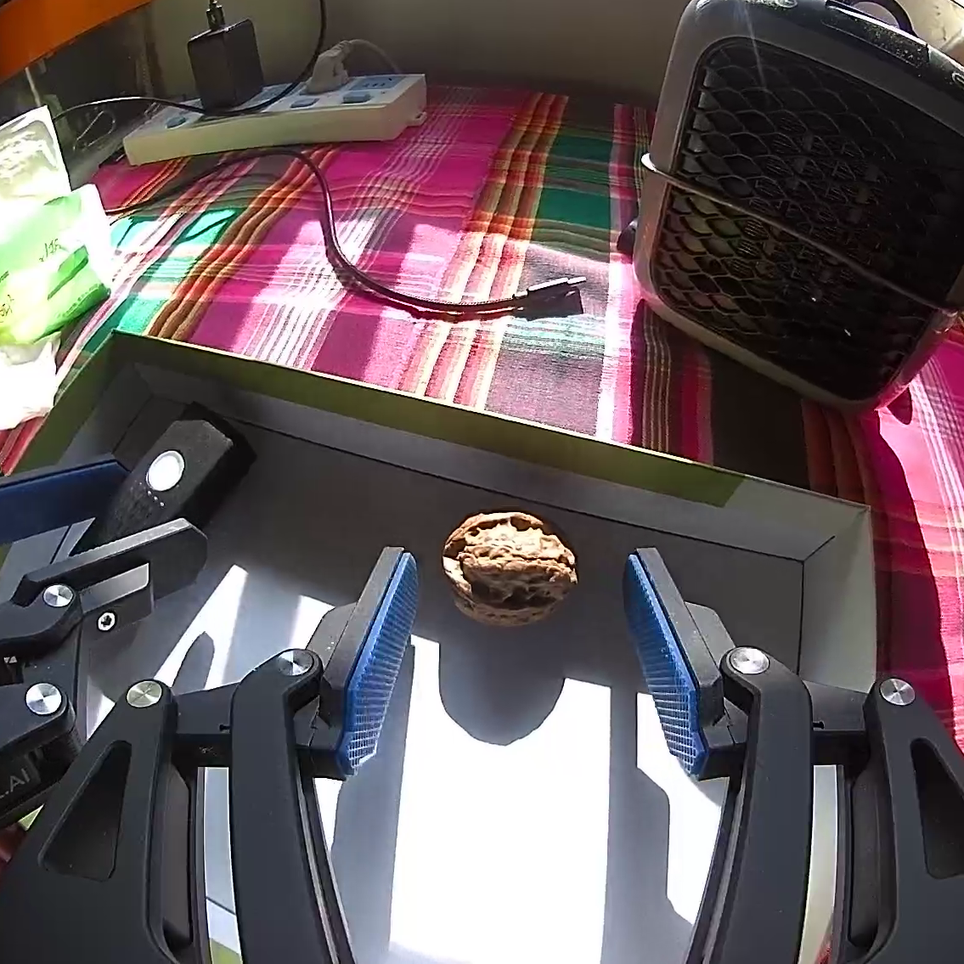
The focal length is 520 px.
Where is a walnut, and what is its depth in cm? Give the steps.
Location: (507, 563)
Endpoints: (443, 568), (574, 568)
Size in the image = 574 − 443 = 131 px
Physical size ≈ 2.9 cm
Distance from the camera = focal length × physical size ÷ size in the image = 520 × 2.9 ÷ 131 = 11.5 cm
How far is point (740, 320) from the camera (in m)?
0.161
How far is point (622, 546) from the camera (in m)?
0.138
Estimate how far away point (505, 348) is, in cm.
18.2
